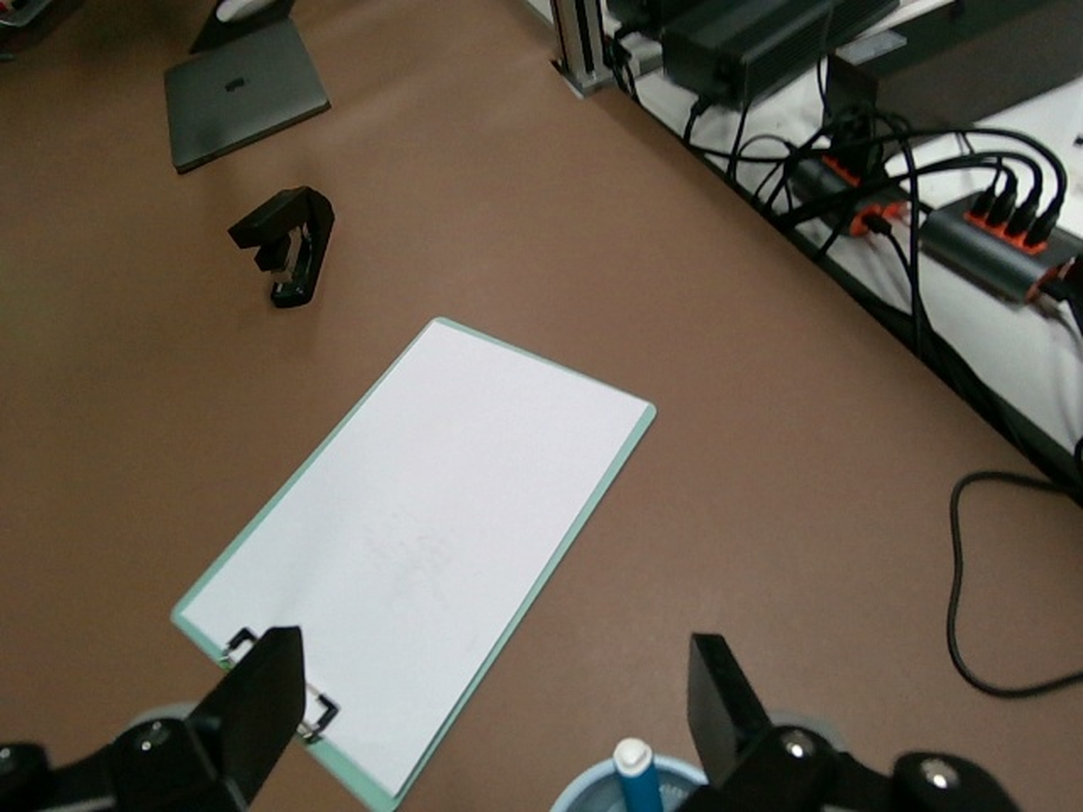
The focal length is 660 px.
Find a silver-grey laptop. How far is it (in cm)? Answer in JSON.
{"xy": [242, 92], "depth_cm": 90.8}
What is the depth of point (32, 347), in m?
0.676
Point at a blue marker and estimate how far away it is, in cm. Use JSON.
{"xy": [633, 760], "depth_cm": 24.7}
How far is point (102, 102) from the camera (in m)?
1.004
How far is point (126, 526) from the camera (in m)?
0.514
